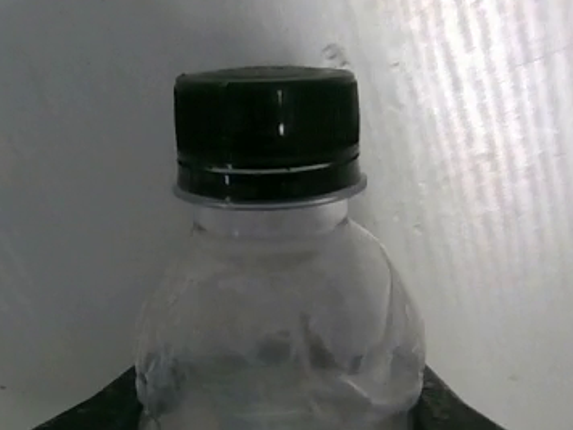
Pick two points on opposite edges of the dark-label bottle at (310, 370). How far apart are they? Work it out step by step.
Physical size ≈ 4.7 cm
Edge pixels: (136, 370), (422, 370)
Size in the image = 422 − 136 = 286 px
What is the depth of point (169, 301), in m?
0.097
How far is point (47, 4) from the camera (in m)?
0.123
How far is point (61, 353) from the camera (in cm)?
15.7
